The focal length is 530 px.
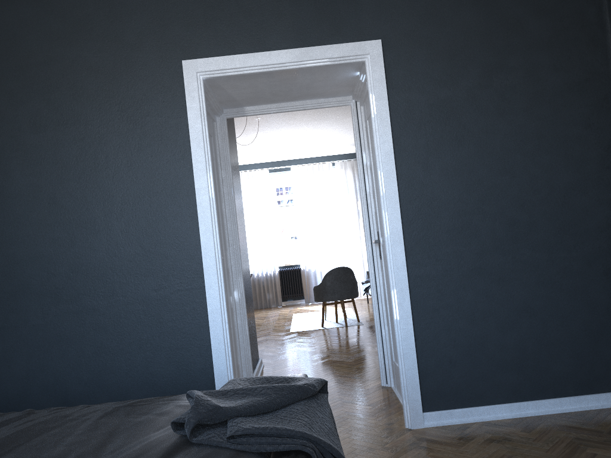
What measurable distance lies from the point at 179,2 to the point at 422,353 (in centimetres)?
252

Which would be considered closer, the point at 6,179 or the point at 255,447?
the point at 255,447

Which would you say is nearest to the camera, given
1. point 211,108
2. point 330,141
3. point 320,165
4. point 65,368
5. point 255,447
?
point 255,447

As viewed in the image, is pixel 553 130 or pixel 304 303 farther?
pixel 304 303

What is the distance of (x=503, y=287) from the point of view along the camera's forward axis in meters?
3.10

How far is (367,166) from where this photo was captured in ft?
13.0

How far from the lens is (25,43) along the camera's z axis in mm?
3129

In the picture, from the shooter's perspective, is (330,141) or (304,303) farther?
(304,303)

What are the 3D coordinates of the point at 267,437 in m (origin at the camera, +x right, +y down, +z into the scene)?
(-0.10, 0.54, 1.44)

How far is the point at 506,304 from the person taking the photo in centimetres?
310

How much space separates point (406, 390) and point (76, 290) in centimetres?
201

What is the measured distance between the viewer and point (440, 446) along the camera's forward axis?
2767 mm

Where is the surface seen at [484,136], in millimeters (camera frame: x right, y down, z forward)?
(1057, -597, 3120)

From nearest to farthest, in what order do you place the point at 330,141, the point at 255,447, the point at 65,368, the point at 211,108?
the point at 255,447
the point at 65,368
the point at 211,108
the point at 330,141

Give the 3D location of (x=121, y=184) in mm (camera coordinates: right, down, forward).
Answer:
(-1083, -311, 3113)

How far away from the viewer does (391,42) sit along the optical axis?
3.13 m

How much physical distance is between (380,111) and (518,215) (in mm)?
1019

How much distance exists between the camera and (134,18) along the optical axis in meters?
3.13

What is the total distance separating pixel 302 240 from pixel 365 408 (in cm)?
713

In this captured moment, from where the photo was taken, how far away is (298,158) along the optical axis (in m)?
10.8

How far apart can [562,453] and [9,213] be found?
128 inches

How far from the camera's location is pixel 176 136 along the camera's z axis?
123 inches

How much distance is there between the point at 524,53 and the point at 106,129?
2.51m
